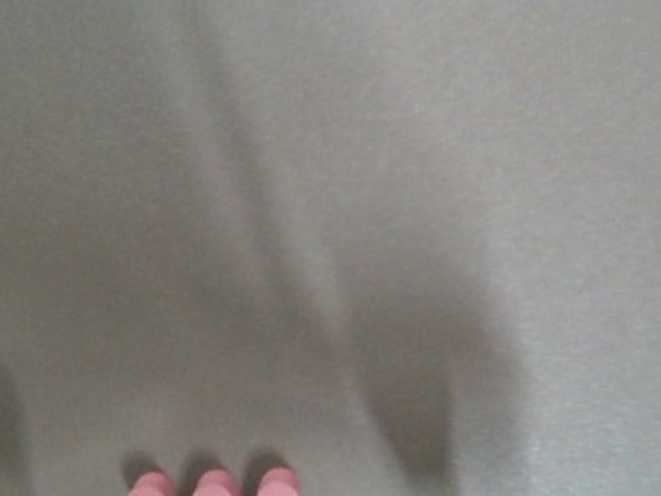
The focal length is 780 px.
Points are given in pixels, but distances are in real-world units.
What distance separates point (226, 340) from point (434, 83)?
0.068 meters

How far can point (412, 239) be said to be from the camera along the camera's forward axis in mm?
162

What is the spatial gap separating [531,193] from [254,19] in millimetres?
66

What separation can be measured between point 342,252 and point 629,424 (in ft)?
0.236

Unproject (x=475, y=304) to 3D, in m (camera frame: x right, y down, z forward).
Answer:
(0.030, 0.012, 0.163)

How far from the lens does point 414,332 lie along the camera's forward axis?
16.4 centimetres

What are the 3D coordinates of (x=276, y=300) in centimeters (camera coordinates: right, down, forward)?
(-1.1, 1.1, 16.3)

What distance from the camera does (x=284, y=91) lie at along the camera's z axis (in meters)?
0.157

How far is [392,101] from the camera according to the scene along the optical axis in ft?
0.518

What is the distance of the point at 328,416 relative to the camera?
0.545 feet

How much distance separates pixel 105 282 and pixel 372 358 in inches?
2.30

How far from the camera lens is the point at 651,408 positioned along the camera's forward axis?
0.546 feet

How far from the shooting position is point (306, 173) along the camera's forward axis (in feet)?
0.524

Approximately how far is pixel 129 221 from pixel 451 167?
2.64 inches

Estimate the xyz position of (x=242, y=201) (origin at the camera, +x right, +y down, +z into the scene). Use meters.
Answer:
(-0.018, -0.009, 0.160)

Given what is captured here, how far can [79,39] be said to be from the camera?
15.6 centimetres

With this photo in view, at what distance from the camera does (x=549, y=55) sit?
0.515 ft

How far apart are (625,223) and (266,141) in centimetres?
7.6
